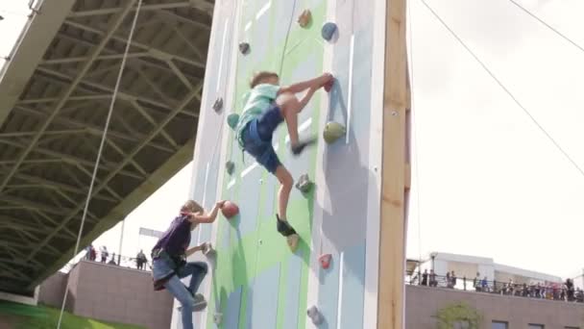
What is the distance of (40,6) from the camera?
604 inches

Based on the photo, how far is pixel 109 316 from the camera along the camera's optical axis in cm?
3884

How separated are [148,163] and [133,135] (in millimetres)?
1526

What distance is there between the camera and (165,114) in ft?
65.0

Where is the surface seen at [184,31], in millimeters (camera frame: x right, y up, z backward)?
(-1884, 2340, -17312)

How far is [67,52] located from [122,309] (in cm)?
2276

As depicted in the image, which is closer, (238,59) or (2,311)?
(238,59)

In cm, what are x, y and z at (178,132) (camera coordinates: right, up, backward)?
(-237, 67, -2050)

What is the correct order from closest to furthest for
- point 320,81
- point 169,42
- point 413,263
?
1. point 320,81
2. point 169,42
3. point 413,263

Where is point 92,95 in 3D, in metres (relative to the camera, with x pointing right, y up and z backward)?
(-3.88, 1.34, -19.16)

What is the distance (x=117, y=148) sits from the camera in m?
20.9

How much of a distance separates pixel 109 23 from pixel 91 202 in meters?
8.48

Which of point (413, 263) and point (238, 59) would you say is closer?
point (238, 59)

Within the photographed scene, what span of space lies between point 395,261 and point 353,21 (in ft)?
6.11

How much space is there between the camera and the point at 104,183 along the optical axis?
2269 cm

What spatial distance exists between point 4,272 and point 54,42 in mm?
16776

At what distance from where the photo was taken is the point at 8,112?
18719 mm

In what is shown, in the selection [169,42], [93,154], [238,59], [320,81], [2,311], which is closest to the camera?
[320,81]

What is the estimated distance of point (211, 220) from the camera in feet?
24.4

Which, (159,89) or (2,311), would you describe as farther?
(2,311)

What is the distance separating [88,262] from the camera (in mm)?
39906

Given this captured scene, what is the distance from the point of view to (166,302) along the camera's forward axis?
39781mm

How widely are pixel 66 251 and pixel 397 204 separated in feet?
80.3
